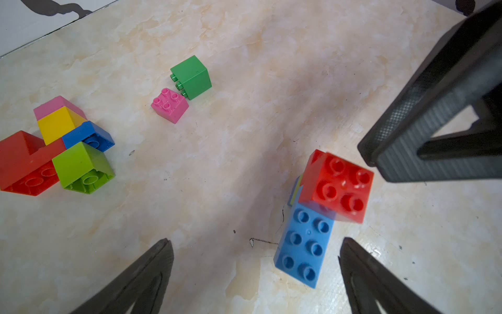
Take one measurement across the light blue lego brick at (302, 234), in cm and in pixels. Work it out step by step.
Real size ≈ 3.2 cm
Edge pixels: (285, 228), (327, 244)
Apparent size = √((327 − 285)² + (244 − 228)²) = 45 px
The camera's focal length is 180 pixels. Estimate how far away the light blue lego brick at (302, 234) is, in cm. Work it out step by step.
Distance from the camera = focal length × real size / apparent size = 180 × 3.2 / 45 = 12.8 cm
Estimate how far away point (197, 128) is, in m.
0.236
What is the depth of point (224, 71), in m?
0.273
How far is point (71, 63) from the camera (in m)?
0.277
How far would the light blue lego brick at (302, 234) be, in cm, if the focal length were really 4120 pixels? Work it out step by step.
Distance from the camera = focal length × real size / apparent size = 4120 × 3.2 / 45 = 293.0 cm
